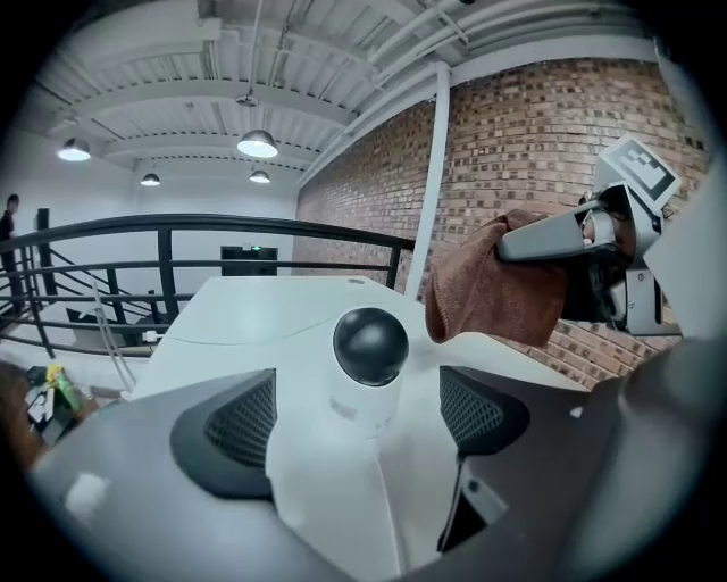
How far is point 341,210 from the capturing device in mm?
2444

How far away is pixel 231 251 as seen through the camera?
15.428 feet

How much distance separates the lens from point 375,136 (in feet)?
5.54

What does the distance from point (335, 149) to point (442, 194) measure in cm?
251.6

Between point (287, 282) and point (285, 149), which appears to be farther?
point (285, 149)

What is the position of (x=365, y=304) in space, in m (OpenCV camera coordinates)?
(0.007, 0.047, 0.452)

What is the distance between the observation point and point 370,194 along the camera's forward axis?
1804 millimetres

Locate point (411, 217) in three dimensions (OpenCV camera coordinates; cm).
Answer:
(40.8, -57.0, 133.9)

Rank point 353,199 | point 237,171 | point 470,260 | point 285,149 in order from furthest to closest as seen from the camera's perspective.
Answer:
1. point 237,171
2. point 285,149
3. point 353,199
4. point 470,260

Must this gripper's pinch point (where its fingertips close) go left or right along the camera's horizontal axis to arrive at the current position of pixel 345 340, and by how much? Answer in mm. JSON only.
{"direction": "left", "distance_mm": 19}

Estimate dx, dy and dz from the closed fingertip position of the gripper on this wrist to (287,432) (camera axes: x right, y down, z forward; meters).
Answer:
(-0.075, 0.079, 0.010)

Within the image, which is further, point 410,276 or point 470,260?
point 410,276

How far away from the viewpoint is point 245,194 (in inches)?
169.23

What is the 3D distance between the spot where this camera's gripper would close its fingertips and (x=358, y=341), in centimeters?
2.0

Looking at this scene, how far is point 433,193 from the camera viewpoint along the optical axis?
3.205 ft

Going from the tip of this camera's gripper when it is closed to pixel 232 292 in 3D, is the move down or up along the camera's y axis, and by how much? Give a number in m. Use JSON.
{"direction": "up", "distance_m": 0.037}

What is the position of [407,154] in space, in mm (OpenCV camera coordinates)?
(407, -1209, 1315)

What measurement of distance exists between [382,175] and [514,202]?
1.32m

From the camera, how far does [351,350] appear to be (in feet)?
0.36

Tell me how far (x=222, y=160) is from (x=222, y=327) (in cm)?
632.1

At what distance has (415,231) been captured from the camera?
1319 mm

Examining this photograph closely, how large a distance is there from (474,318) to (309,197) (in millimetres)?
4771

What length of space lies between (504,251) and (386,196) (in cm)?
170.3

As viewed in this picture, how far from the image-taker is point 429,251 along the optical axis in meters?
1.21

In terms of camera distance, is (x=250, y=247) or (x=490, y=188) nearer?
(x=490, y=188)

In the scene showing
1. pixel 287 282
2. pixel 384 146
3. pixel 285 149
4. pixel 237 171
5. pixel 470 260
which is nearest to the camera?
pixel 470 260

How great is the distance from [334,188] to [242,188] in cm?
373.3
